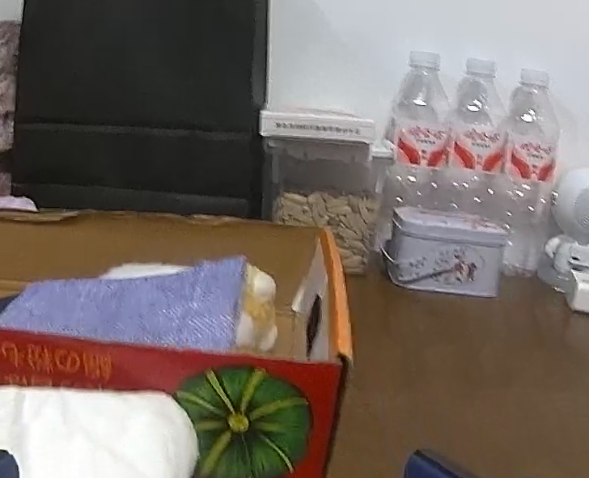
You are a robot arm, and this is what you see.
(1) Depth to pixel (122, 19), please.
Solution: 21.4in
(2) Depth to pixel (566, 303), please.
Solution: 21.8in
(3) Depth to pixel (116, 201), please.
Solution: 22.7in
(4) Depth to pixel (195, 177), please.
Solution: 22.2in
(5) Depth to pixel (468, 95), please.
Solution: 24.4in
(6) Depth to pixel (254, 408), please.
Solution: 8.6in
